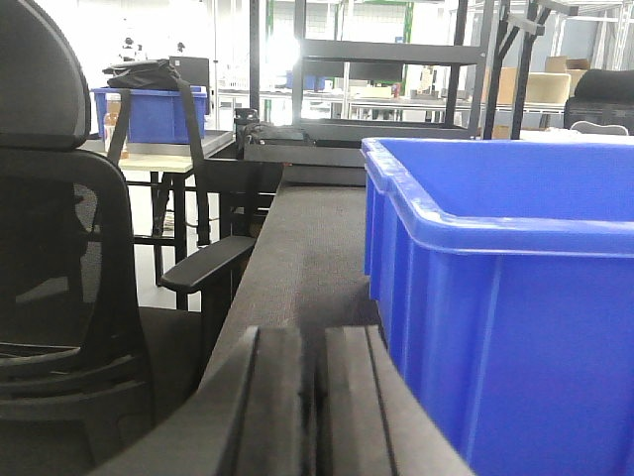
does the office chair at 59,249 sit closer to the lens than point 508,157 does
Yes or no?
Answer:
No.
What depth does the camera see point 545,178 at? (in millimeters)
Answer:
Point 545,178 sits about 561 millimeters away.
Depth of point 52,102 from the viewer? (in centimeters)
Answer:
That's 70.1 centimeters.
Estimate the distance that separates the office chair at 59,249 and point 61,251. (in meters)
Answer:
Estimated: 0.004 meters.
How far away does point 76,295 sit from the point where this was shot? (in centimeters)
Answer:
Estimated at 78.4 centimeters.
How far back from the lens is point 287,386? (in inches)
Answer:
Its depth is about 3.2 inches.
